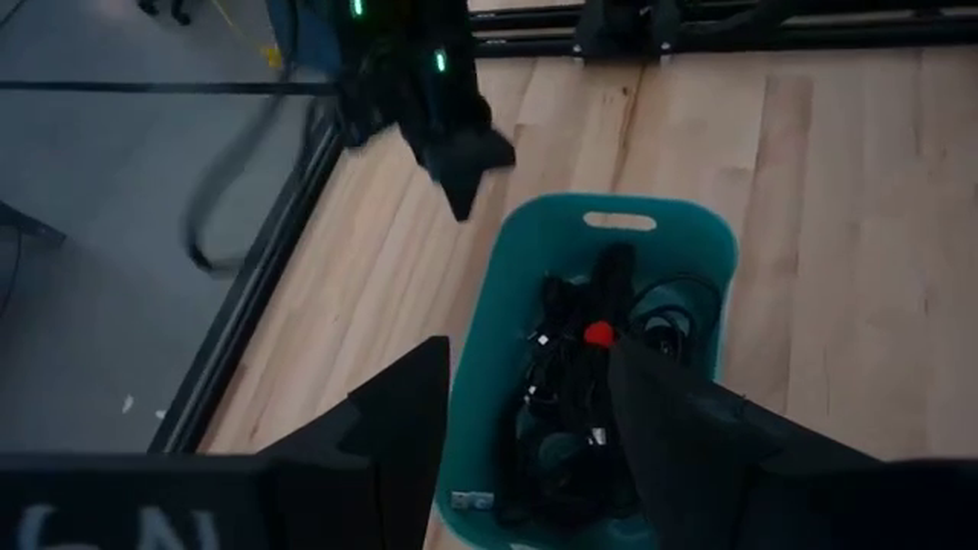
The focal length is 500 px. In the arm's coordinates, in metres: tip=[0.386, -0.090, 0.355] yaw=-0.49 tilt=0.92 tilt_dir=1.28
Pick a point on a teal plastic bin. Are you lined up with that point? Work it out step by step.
Teal plastic bin: pixel (547, 243)
Where the gripper would land if lowered vertically: (608, 506)
Gap right in the image: about -0.030 m
Gap up in the image: about 0.228 m
Image right, in the arm's axes = (cos(yaw), sin(yaw)) = (cos(-0.49), sin(-0.49)) = (0.882, -0.471)
Image up, in the arm's axes = (-sin(yaw), cos(yaw)) = (0.471, 0.882)
Move = gap right * image right + gap up * image up = -0.030 * (0.882, -0.471) + 0.228 * (0.471, 0.882) = (0.081, 0.215) m
New position = tip + move = (0.386, -0.090) + (0.081, 0.215) = (0.467, 0.125) m
Distance to move = sqrt(0.081^2 + 0.215^2) = 0.230 m
Lined up (within 0.02 m)? 0.230 >= 0.02, so no
